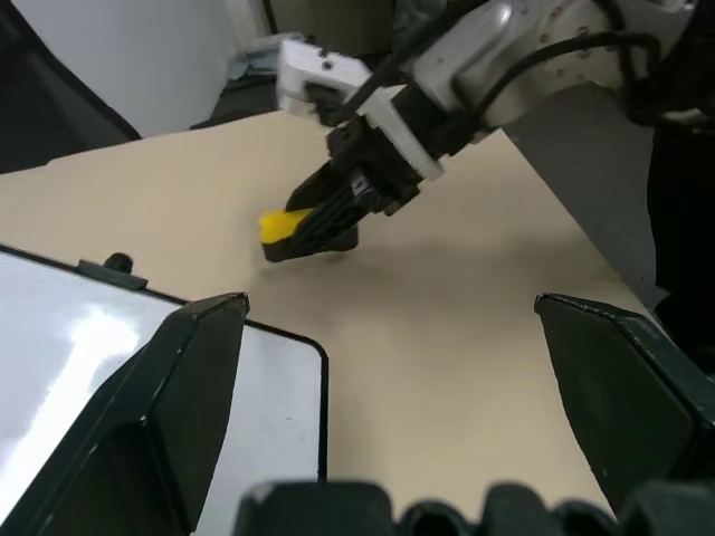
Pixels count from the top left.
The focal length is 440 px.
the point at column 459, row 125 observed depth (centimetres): 24.1
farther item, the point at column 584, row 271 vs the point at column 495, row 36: point at column 584, row 271
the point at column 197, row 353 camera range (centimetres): 7.2
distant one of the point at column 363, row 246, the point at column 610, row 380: point at column 363, row 246
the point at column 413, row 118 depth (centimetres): 24.3
